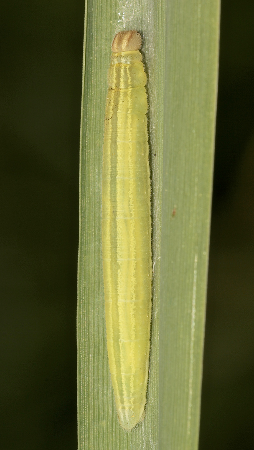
The real-world width of the pale green caterpillar @ column 126, row 228 is close to 0.3 centimetres.
The pale green caterpillar @ column 126, row 228 lies at roughly 4.2 centimetres from the camera.
At its longest, the pale green caterpillar @ column 126, row 228 measures roughly 2.5 centimetres.
